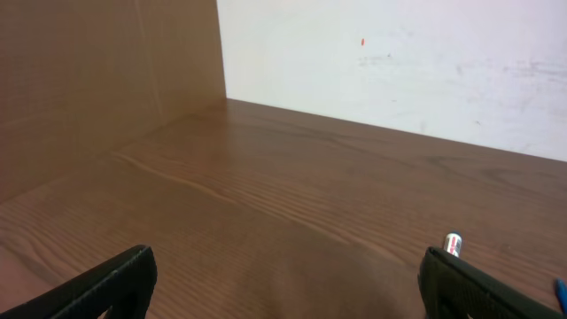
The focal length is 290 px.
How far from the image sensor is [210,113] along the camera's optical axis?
689mm

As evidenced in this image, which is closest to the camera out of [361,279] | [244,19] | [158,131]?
[361,279]

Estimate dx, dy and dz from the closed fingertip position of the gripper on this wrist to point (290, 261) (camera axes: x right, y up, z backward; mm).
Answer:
(6, -76, -215)

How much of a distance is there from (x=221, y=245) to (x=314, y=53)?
45.6 centimetres

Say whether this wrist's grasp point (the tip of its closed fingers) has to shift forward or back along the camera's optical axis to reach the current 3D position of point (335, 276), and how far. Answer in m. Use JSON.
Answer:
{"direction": "forward", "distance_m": 0.199}

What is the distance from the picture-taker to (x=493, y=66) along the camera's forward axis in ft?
1.567

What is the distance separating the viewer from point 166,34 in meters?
0.590

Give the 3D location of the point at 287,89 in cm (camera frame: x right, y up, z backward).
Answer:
(0.4, 16.9, -68.9)

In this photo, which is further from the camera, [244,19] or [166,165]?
[244,19]

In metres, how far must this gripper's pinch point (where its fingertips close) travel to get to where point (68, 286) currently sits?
0.057

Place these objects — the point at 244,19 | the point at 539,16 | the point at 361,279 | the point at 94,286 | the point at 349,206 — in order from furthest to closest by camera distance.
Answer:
1. the point at 244,19
2. the point at 539,16
3. the point at 349,206
4. the point at 361,279
5. the point at 94,286

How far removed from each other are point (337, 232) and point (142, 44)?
502mm

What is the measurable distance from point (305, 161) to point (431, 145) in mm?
248

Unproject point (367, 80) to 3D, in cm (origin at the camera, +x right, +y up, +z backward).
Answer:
(16.7, 16.4, -59.0)

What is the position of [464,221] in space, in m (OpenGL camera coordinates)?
(0.227, -0.078, -0.362)

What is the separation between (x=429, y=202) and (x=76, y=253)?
44.3 cm

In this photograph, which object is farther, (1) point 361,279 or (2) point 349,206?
(2) point 349,206

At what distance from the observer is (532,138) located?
496 millimetres

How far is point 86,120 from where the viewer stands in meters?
0.492

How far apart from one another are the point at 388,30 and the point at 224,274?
49.8cm

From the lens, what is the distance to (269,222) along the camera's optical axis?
1.190ft

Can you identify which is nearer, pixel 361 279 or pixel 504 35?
pixel 361 279

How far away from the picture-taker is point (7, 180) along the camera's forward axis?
415mm

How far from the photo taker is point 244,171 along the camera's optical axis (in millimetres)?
467

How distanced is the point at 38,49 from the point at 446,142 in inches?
27.47

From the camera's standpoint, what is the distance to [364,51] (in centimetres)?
56.8

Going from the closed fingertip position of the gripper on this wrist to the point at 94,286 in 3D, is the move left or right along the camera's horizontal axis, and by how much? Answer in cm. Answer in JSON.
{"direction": "left", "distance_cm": 4.4}
